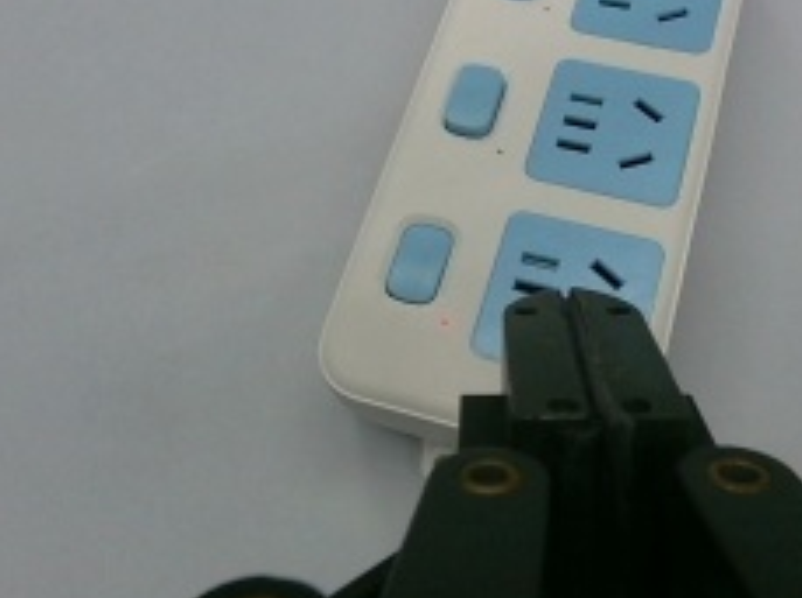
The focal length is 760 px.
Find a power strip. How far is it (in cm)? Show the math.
Location: (544, 176)
Edge pixels: (401, 125), (699, 191)
Apparent size = sqrt((699 - 401)**2 + (191 - 125)**2) = 305 px
Physical size ~ 6.9 cm
Distance = focal length * physical size / apparent size = 760 * 6.9 / 305 = 17.2 cm
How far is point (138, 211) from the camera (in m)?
0.21
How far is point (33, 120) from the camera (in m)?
0.22
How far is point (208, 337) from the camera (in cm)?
19.2
